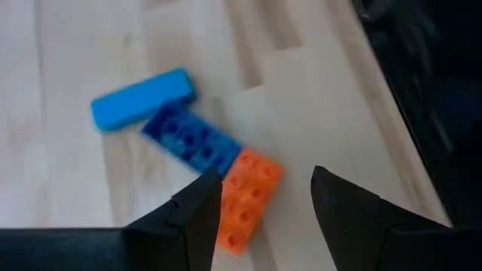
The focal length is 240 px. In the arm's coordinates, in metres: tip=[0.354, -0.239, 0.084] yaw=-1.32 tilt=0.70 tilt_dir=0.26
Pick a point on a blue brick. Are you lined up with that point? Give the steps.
Blue brick: at (193, 141)
Going straight down, the gripper lands at: (260, 194)
Gap right in the image ≈ -0.045 m
Gap up in the image ≈ 0.035 m
Image right, in the arm's axes = (cos(yaw), sin(yaw)) = (cos(-1.32), sin(-1.32)) = (0.248, -0.969)
Image up, in the arm's axes = (-sin(yaw), cos(yaw)) = (0.969, 0.248)
Move = gap right × image right + gap up × image up = -0.045 × (0.248, -0.969) + 0.035 × (0.969, 0.248) = (0.023, 0.052) m
Target = tip + move = (0.354, -0.239) + (0.023, 0.052) = (0.377, -0.187) m
Length of the move = √(0.023² + 0.052²) = 0.057 m
Lined up (within 0.02 m)? 0.057 ≥ 0.02, so no
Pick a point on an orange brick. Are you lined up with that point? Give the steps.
Orange brick: at (248, 199)
Going straight down, the gripper lands at: (260, 194)
Gap right in the image ≈ -0.007 m
Gap up in the image ≈ -0.003 m
Image right, in the arm's axes = (cos(yaw), sin(yaw)) = (cos(-1.32), sin(-1.32)) = (0.248, -0.969)
Image up, in the arm's axes = (-sin(yaw), cos(yaw)) = (0.969, 0.248)
Move = gap right × image right + gap up × image up = -0.007 × (0.248, -0.969) + (-0.003) × (0.969, 0.248) = (-0.005, 0.006) m
Target = tip + move = (0.354, -0.239) + (-0.005, 0.006) = (0.349, -0.233) m
Length of the move = √((-0.005)² + 0.006²) = 0.008 m
Lined up (within 0.02 m)? 0.008 < 0.02, so yes
